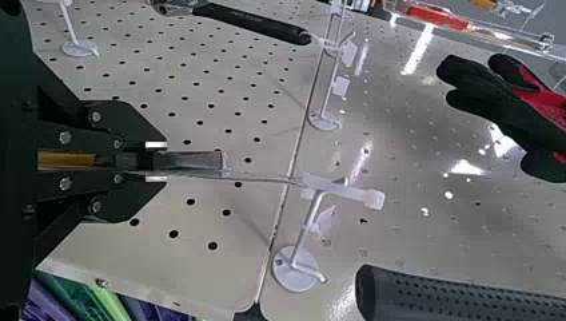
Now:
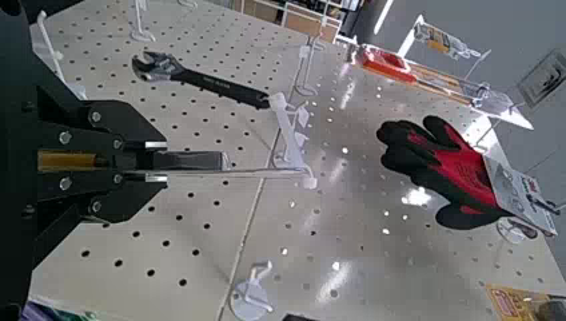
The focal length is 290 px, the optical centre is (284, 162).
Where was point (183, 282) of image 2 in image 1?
[213, 246]
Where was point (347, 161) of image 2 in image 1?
[393, 121]
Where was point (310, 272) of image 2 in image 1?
[366, 237]
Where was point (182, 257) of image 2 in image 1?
[210, 217]
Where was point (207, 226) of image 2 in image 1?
[238, 184]
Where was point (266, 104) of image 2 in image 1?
[304, 40]
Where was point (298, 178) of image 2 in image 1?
[338, 137]
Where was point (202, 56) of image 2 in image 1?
hidden
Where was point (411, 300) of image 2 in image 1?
[494, 272]
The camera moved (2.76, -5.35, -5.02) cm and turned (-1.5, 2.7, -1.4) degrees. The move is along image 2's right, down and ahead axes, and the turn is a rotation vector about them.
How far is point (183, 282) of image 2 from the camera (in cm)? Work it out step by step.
Match in image 1: (213, 246)
Lens distortion: small
Without the rotation = (213, 246) rotated by (1.5, -2.7, 1.4) degrees = (197, 237)
Disparity in y = 237 - 282 = -45 px
Pixels from centre = 237 - 162 = 75 px
Depth = (focal length · move down - pixels from centre · move ahead) / disparity = (290 · (-5.35) - 75 · (-5.02)) / (-45) = (-1551.5 - (-376.5)) / (-45) = -1175 / (-45) = 26.1 cm
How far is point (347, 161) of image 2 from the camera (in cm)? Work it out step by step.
Match in image 1: (393, 121)
Lens distortion: small
Without the rotation = (393, 121) rotated by (1.5, -2.7, 1.4) degrees = (379, 116)
Disparity in y = 116 - 161 = -45 px
Pixels from centre = 116 - 162 = -46 px
Depth = (focal length · move down - pixels from centre · move ahead) / disparity = (290 · (-5.35) - (-46) · (-5.02)) / (-45) = (-1551.5 - 230.92) / (-45) = -1782.42 / (-45) = 39.6 cm
